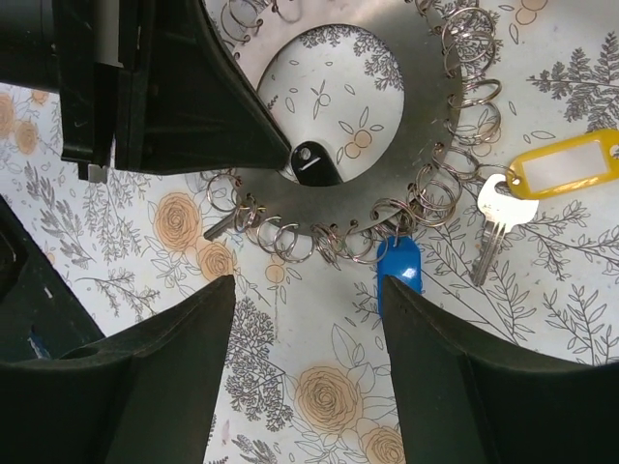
From the camera's viewpoint, on which side of the blue tag at pixel column 400, row 263 is the yellow tag at pixel column 583, row 161 located: right or left? -> right
To correct an aim that landed on the yellow tag at pixel column 583, row 161 when the blue tag at pixel column 400, row 263 was the target, which way in the image should it move, left or right? -> left
With scissors working up from the picture's bottom, which of the blue tag at pixel column 400, row 263 or the yellow tag at pixel column 583, row 161 do they reach first? -> the blue tag
